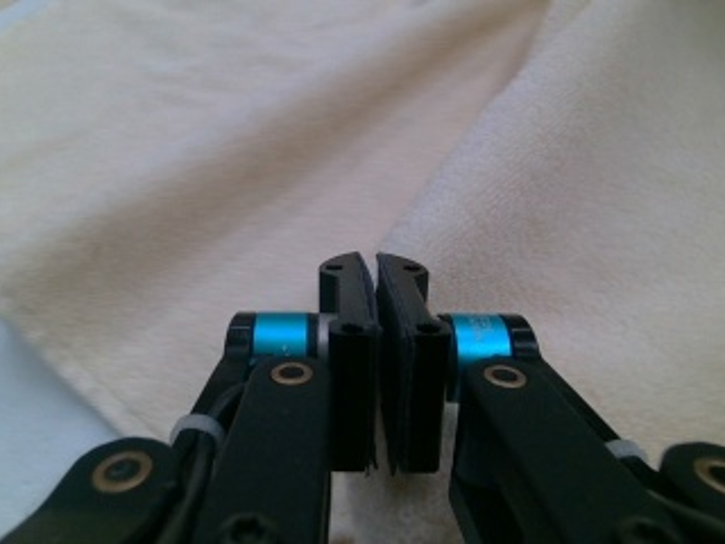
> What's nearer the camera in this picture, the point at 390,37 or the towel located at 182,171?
the towel located at 182,171
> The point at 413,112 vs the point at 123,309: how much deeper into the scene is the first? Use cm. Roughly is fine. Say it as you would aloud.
seven centimetres
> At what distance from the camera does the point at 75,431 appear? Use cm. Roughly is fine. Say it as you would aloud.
fifteen centimetres
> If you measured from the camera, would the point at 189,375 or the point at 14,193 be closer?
the point at 189,375
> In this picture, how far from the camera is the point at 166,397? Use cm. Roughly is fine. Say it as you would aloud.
fifteen centimetres
